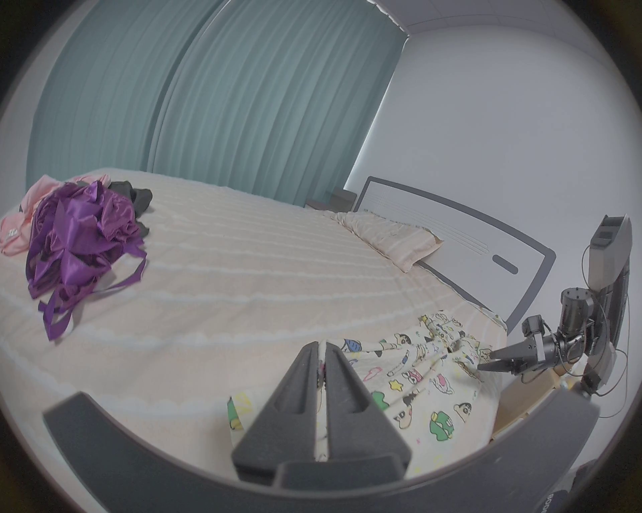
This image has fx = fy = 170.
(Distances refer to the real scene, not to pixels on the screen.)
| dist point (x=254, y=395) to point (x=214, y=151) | 147.3 centimetres |
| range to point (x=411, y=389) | 17.7 centimetres |
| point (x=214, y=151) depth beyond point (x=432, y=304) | 52.1 centimetres |
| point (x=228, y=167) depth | 114.2 centimetres |
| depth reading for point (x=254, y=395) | 12.7 centimetres |
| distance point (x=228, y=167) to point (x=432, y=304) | 151.3 centimetres |
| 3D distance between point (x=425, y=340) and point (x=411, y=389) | 14.7 centimetres |
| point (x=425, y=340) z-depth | 29.3 centimetres |
